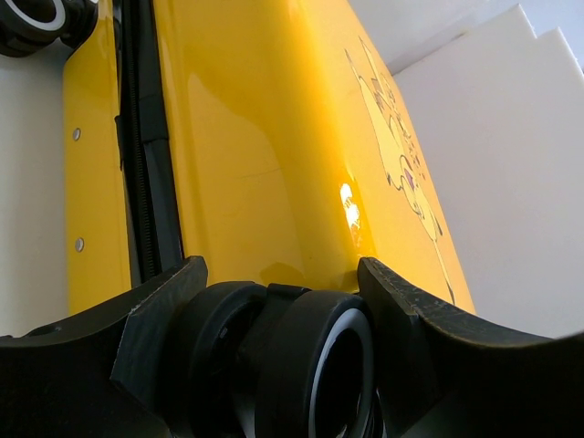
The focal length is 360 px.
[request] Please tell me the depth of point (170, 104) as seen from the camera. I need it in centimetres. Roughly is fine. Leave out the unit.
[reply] 21
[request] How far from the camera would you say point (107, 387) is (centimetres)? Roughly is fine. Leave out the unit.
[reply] 7
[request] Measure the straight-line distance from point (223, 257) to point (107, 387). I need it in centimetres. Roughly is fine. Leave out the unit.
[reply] 10
